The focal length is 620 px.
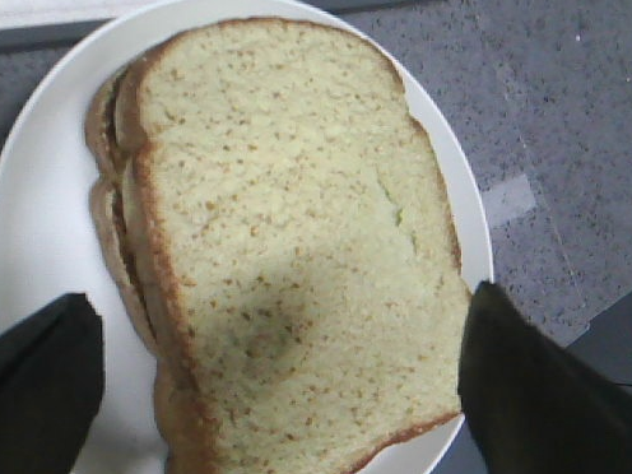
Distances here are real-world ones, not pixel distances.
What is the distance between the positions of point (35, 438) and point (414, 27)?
249mm

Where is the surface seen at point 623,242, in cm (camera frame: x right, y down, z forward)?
(16.4, 0.3, 34.2)

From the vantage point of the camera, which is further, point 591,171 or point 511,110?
point 591,171

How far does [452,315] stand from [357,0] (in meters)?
0.14

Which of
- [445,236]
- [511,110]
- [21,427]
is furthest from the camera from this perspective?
[511,110]

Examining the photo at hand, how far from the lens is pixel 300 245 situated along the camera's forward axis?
187mm

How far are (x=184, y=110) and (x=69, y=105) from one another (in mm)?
42

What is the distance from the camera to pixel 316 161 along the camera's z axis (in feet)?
0.63

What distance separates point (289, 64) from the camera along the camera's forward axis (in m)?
0.19

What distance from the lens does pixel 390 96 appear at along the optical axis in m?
0.21

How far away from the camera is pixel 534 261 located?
303 millimetres

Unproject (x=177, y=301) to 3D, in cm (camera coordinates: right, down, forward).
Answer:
(-3.7, 1.7, 16.6)

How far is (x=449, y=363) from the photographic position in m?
0.21

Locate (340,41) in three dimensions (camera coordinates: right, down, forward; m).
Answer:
(0.008, -0.064, 0.204)

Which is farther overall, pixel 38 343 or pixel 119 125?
pixel 119 125

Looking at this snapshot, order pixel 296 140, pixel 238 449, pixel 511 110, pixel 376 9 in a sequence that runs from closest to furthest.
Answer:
pixel 238 449 → pixel 296 140 → pixel 376 9 → pixel 511 110

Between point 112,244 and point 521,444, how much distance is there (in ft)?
0.41

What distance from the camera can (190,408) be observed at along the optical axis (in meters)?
0.17

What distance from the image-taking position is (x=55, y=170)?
187mm

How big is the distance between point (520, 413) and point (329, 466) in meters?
0.10

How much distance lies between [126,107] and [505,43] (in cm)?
21.9

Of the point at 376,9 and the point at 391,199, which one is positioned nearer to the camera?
the point at 391,199

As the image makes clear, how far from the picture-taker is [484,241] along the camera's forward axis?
25.6cm
